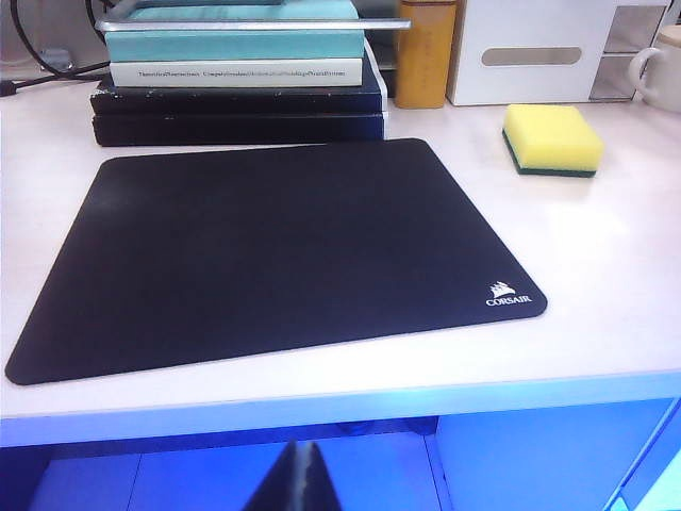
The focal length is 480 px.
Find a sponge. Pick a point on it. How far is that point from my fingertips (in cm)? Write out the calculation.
Where the fingertips would meet: at (302, 450), depth ≈ 9.5 cm
Sponge: at (551, 141), depth ≈ 43.2 cm
Forward = object depth − fingertip depth = 43.2 − 9.5 = 33.7 cm
Right of the fingertips ≈ 18.9 cm
Down from the fingertips ≈ -14.1 cm
Distance = √(forward² + right² + down²) = √(33.7² + 18.9² + (-14.1)²) = 41.1 cm
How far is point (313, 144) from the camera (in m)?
0.50
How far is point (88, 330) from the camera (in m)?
0.28
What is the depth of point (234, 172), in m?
0.43
